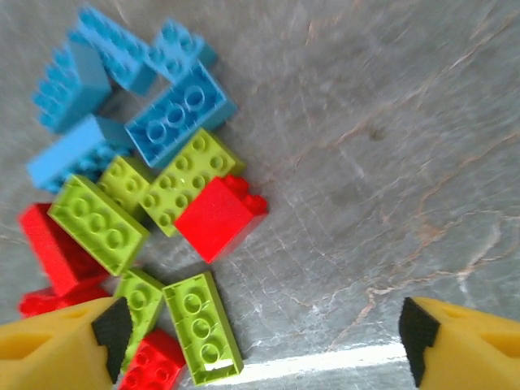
1. Imagine a barrier running down the right edge of the frame. Which would be nearer to it sideways, the white strip or the lime brick at (201,325)?
the white strip
2. To push the white strip toward the lime brick at (201,325), which side of the white strip does my hand go on, left or right, from the camera's view?
right
